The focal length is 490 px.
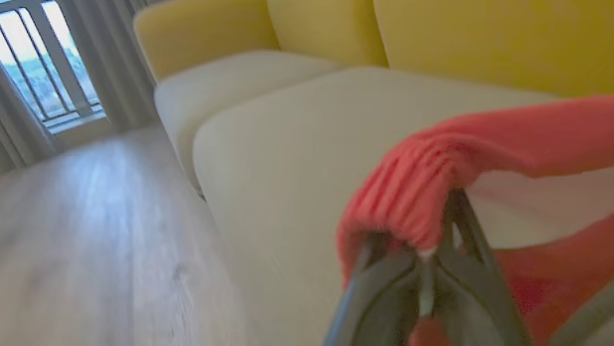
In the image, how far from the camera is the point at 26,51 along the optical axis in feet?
10.790

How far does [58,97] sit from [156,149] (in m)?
1.125

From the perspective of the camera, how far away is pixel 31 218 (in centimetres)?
225.3

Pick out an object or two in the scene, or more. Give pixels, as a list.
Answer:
- red garment [582, 137]

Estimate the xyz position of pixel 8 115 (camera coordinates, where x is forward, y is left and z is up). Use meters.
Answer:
(3.174, 1.667, 0.333)

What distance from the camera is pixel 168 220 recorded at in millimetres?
1741

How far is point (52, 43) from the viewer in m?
3.303

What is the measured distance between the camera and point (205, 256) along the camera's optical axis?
1.421 metres

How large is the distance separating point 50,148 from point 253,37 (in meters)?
1.542

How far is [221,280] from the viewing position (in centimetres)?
127.3

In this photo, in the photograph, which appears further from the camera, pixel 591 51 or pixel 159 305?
pixel 159 305

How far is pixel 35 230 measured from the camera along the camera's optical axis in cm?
209.2

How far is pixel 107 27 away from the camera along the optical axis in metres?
3.212

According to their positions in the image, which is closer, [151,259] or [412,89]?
[412,89]

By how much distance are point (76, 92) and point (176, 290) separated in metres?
2.504

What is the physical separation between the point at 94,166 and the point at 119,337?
1.682 m

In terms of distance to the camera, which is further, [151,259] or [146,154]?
[146,154]

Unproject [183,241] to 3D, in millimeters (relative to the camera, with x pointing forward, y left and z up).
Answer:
(1555, 350, -198)
